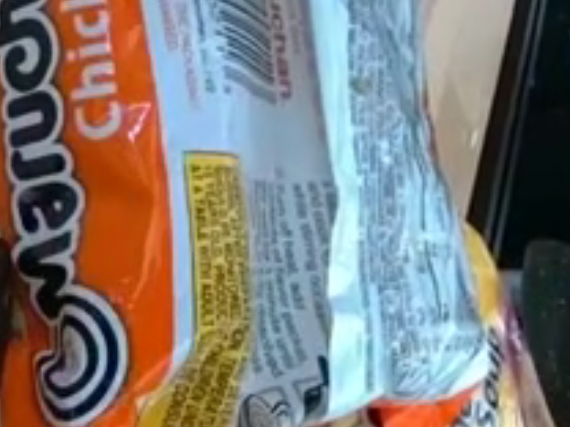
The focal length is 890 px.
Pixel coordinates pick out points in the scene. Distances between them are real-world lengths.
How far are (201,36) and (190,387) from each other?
45 millimetres

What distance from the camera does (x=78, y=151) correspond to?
10.7cm

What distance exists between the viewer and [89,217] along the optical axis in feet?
0.347

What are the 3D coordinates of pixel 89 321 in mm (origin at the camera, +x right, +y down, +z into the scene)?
(-23, 13, 104)

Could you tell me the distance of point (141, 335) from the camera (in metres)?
0.104

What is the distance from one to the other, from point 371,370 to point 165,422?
0.040m

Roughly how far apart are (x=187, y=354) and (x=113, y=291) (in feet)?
0.041

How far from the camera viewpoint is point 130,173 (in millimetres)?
107

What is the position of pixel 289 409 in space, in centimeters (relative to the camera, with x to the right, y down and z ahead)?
(0.0, 2.6, 12.4)

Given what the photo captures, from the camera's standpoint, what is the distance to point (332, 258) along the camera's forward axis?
0.130 metres

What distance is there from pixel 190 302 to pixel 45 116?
29 mm

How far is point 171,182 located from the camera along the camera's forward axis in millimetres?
110

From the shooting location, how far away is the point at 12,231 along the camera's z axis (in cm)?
10.6

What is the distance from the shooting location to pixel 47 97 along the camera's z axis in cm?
10.8

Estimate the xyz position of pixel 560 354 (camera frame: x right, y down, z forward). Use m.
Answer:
(0.029, 0.015, 0.102)

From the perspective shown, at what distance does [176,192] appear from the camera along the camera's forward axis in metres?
0.110
